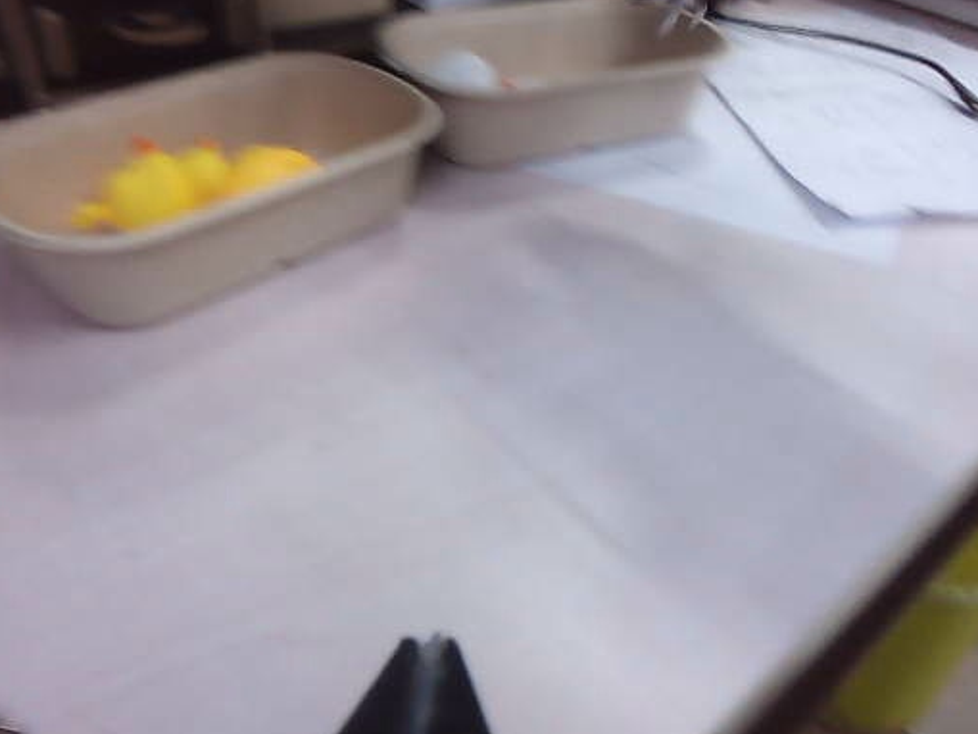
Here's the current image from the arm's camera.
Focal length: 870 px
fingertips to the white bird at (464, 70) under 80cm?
Yes
